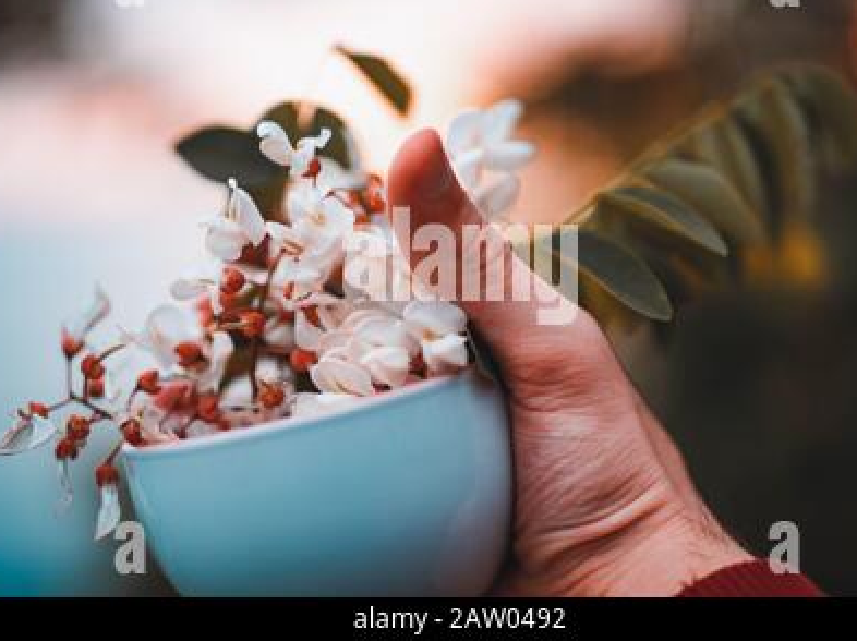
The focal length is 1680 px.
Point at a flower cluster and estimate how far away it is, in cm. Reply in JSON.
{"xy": [269, 312], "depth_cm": 52.2}
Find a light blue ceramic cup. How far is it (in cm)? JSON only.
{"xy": [339, 498], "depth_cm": 45.7}
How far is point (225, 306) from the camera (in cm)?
49.1
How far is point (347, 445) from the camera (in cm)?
45.7
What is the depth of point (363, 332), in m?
0.478
